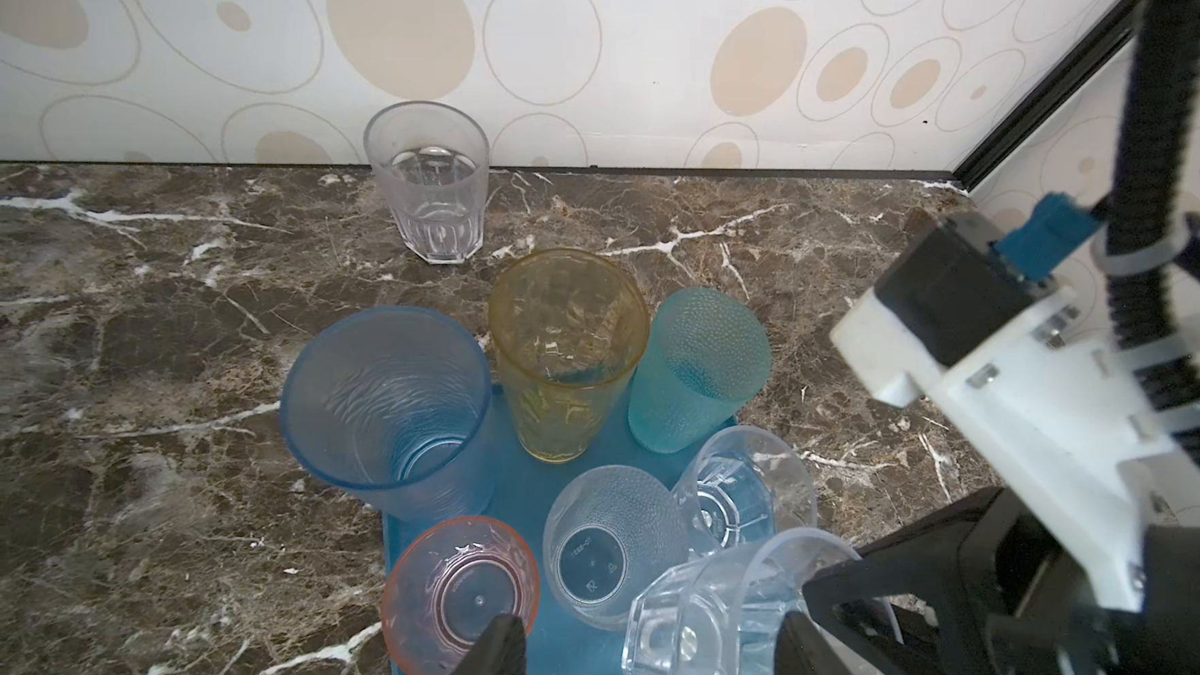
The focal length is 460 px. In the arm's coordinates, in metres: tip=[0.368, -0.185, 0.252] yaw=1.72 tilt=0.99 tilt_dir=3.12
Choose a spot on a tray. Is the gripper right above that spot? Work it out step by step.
Tray: pixel (573, 654)
Going straight down, the gripper lands at: (552, 651)
Offset right in the picture ≈ 0.014 m
Offset up in the picture ≈ -0.002 m
Picture right, in the arm's axes = (cos(yaw), sin(yaw)) = (cos(1.72), sin(1.72)) = (-0.149, 0.989)
Picture up, in the arm's axes = (-sin(yaw), cos(yaw)) = (-0.989, -0.149)
Move = offset right × picture right + offset up × picture up = 0.014 × (-0.149, 0.989) + (-0.002) × (-0.989, -0.149) = (0.000, 0.014) m
Target = tip + move = (0.368, -0.185) + (0.000, 0.014) = (0.368, -0.171) m
Length of the move = √(0.000² + 0.014²) = 0.014 m
Lined up (within 0.02 m)? 0.014 < 0.02, so yes
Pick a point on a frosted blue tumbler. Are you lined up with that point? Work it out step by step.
Frosted blue tumbler: pixel (383, 371)
Going straight down, the gripper lands at: (552, 651)
Offset right in the picture ≈ -0.107 m
Offset up in the picture ≈ 0.121 m
Picture right, in the arm's axes = (cos(yaw), sin(yaw)) = (cos(1.72), sin(1.72)) = (-0.149, 0.989)
Picture up, in the arm's axes = (-sin(yaw), cos(yaw)) = (-0.989, -0.149)
Move = offset right × picture right + offset up × picture up = -0.107 × (-0.149, 0.989) + 0.121 × (-0.989, -0.149) = (-0.104, -0.124) m
Target = tip + move = (0.368, -0.185) + (-0.104, -0.124) = (0.264, -0.309) m
Length of the move = √((-0.104)² + (-0.124)²) = 0.162 m
Lined up (within 0.02 m)? 0.162 ≥ 0.02, so no
